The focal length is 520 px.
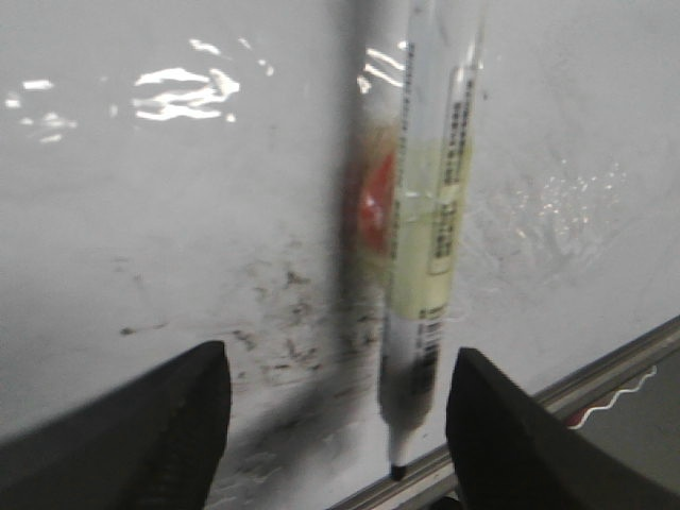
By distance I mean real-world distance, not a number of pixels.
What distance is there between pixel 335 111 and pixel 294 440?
0.091 meters

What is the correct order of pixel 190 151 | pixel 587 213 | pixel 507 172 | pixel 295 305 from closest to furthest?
pixel 190 151 → pixel 295 305 → pixel 507 172 → pixel 587 213

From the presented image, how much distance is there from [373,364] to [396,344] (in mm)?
35

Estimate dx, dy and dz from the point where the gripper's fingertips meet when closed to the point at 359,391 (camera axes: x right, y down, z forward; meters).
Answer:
(0.006, 0.014, 0.040)

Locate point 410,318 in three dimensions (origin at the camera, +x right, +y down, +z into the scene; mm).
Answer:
(16, 19, 119)

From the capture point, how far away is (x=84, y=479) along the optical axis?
2.52 inches

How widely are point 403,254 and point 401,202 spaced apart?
0.012 metres

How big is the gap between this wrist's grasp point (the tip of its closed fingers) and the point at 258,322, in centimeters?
2.6

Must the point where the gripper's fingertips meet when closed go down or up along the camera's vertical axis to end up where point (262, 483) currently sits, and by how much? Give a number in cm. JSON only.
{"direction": "down", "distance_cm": 3.7}

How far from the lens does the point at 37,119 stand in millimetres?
89

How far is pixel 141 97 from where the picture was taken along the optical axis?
0.318 feet

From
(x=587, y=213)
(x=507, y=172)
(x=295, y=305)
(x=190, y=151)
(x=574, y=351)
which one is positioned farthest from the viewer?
(x=574, y=351)

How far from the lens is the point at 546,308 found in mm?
201

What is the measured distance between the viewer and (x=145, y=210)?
10.4 centimetres

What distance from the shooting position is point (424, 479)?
0.606ft

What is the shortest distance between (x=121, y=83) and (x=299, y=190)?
44 mm

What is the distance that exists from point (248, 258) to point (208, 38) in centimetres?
4.8

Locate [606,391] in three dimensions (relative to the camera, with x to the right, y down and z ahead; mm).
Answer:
(123, 73, 245)

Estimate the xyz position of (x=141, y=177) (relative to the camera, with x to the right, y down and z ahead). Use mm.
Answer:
(-38, -11, 102)

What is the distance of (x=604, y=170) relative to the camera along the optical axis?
7.50 inches

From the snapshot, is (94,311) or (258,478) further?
(258,478)

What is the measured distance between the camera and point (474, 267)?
0.551ft

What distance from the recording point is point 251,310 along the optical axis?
0.126 m

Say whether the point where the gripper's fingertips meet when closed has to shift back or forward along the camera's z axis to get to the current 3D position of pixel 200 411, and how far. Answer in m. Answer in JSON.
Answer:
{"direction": "back", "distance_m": 0.025}

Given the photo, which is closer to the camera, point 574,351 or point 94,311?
point 94,311

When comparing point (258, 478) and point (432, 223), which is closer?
point (432, 223)

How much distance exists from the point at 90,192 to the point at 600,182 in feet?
0.557
